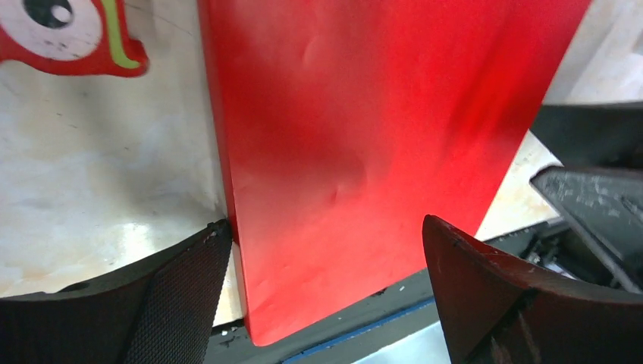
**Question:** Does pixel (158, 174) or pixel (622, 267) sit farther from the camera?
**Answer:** Pixel (622, 267) is the farther one.

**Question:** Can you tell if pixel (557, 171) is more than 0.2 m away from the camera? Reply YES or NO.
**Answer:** NO.

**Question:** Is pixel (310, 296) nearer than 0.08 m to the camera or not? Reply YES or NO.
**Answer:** NO.

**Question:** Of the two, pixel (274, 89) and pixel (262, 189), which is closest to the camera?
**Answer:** That's pixel (274, 89).

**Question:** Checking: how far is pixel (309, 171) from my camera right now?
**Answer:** Approximately 0.141 m.

